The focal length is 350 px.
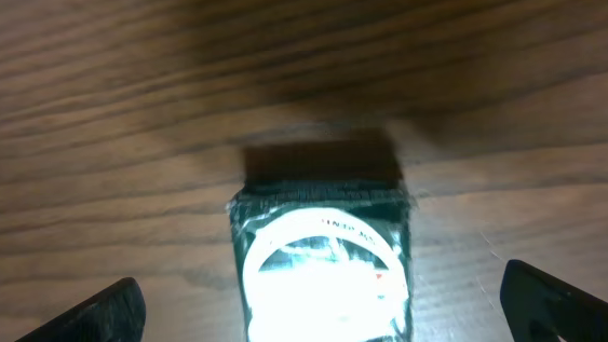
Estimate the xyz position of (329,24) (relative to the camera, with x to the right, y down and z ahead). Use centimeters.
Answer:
(0.9, -5.3, 12.6)

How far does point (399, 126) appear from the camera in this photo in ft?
0.43

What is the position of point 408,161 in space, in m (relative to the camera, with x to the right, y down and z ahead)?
(0.040, -0.004, 0.134)

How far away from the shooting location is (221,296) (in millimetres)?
157

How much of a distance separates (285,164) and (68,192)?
0.10 meters

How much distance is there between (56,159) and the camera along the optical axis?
151 millimetres

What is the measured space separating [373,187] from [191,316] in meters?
0.10

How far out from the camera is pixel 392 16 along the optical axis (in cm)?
12.3

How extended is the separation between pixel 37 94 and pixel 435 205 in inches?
6.62

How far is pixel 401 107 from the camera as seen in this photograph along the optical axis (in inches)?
5.11

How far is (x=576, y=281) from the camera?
0.447 feet

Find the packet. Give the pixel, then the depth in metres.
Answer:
(322, 264), 0.120 metres

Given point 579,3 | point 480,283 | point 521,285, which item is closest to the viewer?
point 521,285

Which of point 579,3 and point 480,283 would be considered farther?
point 480,283

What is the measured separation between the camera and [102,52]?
0.456ft

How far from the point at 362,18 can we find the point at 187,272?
0.13 metres

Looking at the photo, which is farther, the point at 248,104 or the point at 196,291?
the point at 196,291

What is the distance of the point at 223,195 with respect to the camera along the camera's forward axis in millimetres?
146
